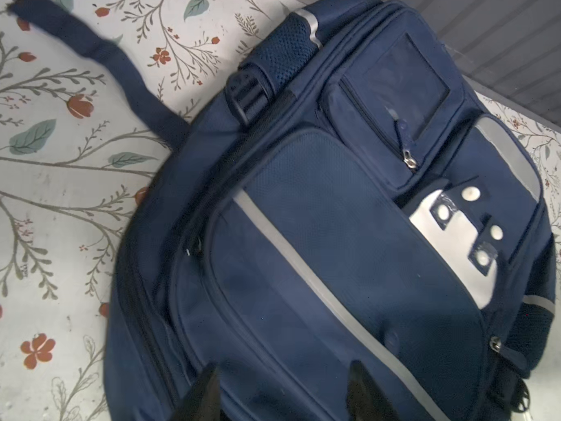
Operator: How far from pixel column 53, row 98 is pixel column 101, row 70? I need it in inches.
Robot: 1.5
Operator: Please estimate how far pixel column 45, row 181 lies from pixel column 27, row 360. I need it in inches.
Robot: 4.0
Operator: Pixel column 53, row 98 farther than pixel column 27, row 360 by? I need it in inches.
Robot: 1.4
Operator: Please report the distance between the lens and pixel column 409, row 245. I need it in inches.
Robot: 8.8
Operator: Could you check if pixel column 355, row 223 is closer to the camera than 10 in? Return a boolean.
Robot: true
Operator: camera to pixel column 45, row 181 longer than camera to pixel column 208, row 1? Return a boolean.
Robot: false
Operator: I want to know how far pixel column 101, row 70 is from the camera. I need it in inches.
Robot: 8.2
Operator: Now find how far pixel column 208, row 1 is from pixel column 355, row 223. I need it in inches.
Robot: 9.2
